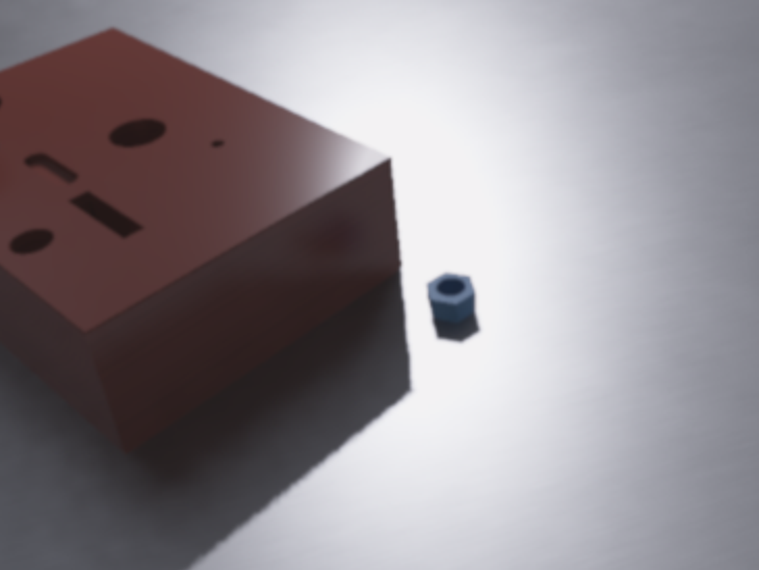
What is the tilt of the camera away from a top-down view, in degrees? 52
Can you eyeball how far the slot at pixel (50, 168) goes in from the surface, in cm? 0.3
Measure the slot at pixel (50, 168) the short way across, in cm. 0.8
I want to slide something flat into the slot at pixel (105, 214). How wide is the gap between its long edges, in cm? 0.8
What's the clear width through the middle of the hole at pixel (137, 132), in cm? 2.0
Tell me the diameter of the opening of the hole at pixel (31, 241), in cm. 1.3
